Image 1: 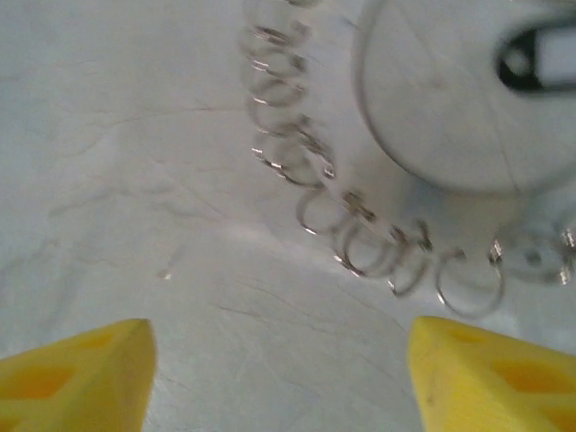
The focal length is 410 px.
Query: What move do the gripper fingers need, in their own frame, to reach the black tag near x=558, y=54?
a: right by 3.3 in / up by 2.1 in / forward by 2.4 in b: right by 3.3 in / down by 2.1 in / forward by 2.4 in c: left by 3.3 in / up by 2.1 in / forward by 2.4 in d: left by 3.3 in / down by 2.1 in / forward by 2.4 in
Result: a
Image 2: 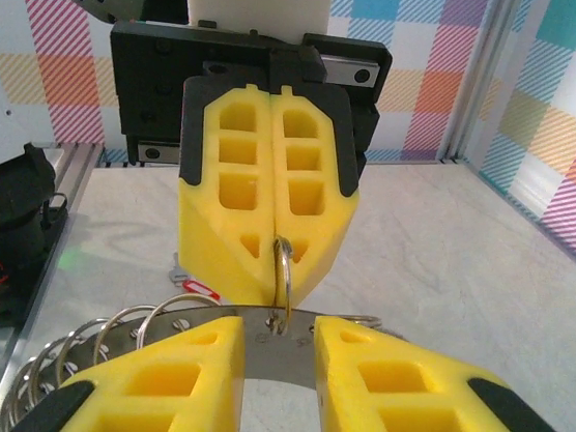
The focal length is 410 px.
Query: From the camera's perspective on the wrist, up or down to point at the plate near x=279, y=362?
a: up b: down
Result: b
